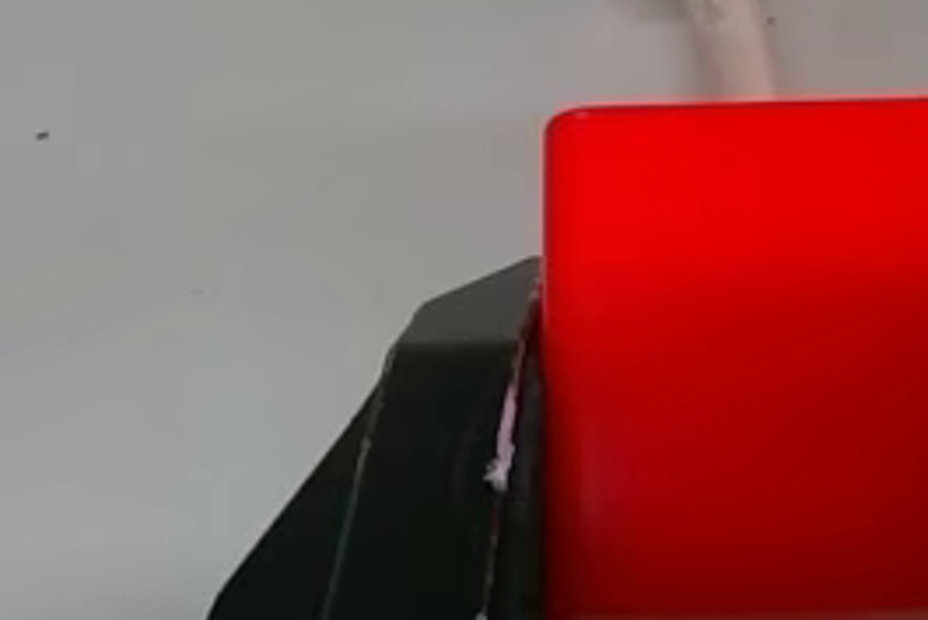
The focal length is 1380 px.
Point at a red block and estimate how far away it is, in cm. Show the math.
Pixel: (803, 352)
Edges: (805, 102), (817, 613)
Size in pixels = √((817 − 805)² + (613 − 102)²) = 511 px
Physical size ≈ 2.9 cm
Distance = focal length × physical size / size in pixels = 1380 × 2.9 / 511 = 7.8 cm
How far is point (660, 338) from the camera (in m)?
0.08
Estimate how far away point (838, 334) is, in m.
0.08
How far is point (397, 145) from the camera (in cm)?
10.7
